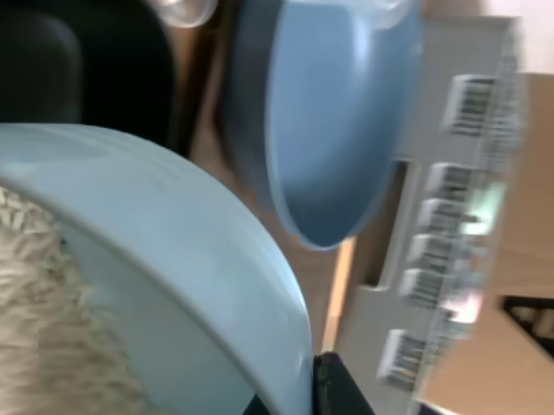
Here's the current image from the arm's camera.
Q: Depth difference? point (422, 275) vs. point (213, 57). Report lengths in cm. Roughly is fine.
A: The gap is 25 centimeters.
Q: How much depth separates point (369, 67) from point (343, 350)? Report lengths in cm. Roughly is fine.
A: My estimate is 16 centimeters.
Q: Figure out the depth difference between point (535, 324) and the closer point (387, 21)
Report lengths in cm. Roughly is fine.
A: The gap is 28 centimeters.
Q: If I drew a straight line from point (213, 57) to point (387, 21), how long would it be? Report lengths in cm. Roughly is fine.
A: I'd say 10 centimeters.
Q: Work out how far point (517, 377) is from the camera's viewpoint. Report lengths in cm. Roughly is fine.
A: Its depth is about 94 centimeters.
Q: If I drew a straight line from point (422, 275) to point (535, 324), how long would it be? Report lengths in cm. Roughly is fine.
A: About 12 centimeters apart.
